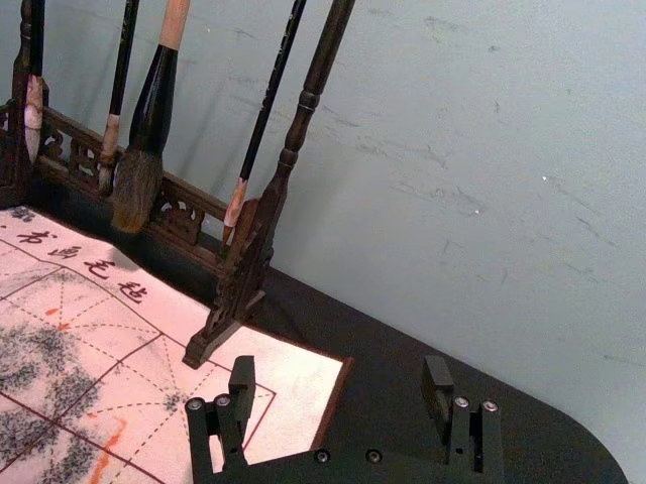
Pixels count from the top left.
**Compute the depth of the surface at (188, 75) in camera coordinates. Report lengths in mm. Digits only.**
416

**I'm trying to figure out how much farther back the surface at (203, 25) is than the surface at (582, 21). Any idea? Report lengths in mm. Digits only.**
86

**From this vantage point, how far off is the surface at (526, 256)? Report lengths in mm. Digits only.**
372

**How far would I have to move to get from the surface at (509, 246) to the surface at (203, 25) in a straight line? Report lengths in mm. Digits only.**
370

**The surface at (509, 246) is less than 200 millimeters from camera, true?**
No.

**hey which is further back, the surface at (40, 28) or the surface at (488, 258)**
surface at (488, 258)

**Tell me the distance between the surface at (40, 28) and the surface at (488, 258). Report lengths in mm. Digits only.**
425

